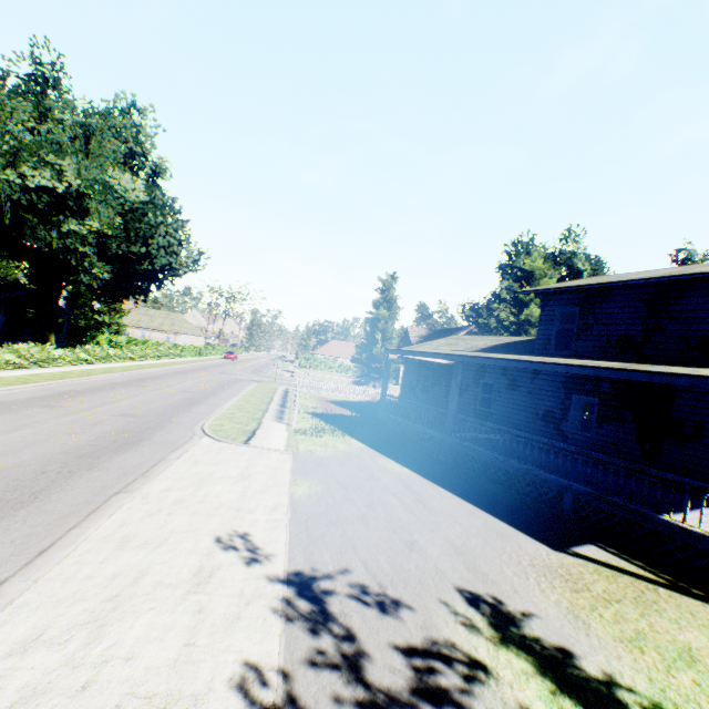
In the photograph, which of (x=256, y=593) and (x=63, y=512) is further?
(x=63, y=512)

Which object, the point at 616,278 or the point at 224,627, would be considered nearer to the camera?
the point at 224,627

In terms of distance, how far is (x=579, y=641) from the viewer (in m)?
5.18

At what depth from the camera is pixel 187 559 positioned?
559cm

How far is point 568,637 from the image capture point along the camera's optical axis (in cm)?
524

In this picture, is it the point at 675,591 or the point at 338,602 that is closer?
the point at 338,602

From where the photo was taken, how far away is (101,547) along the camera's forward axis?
5598 mm

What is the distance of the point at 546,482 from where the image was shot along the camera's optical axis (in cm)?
1082

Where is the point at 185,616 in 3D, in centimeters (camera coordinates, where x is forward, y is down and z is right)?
(448, 331, -214)

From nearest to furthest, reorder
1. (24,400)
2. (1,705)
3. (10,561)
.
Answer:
(1,705)
(10,561)
(24,400)

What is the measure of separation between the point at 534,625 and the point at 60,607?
6507mm

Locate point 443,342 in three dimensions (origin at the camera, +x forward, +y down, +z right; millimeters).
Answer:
(25906, -850, 6517)

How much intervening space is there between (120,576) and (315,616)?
281 centimetres

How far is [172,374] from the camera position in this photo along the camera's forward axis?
2967 cm

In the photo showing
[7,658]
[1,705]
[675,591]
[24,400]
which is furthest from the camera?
[24,400]

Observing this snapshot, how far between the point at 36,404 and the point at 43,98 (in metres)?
30.3

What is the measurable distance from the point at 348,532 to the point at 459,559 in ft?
7.38

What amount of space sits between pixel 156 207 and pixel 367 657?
3415cm

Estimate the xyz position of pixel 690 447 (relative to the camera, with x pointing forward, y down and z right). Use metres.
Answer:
(11.77, 3.07, 11.16)

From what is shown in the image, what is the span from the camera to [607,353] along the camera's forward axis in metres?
14.3

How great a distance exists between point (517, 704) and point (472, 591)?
2002mm

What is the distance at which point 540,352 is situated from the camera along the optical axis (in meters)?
16.8

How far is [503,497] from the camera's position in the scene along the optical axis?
11070 mm
